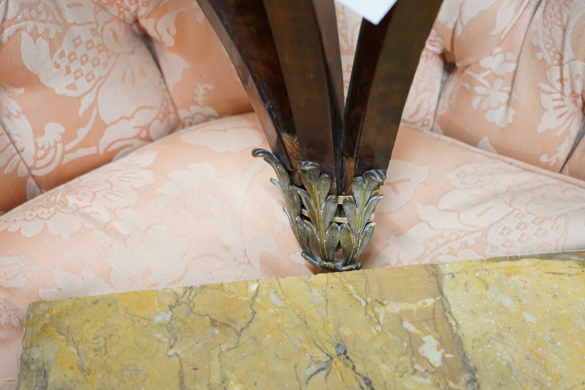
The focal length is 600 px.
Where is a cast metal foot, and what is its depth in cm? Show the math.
Position in the image: (326, 213)
Opposite edges: (262, 149), (362, 265)
Span in pixels = √((362 - 262)² + (265 - 149)²) = 153 px
Physical span ≈ 11.5 cm
Depth = focal length · physical span / span in pixels = 600 · 11.5 / 153 = 45.1 cm
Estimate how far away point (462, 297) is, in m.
0.402
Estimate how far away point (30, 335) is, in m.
0.398
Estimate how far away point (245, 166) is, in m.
0.543
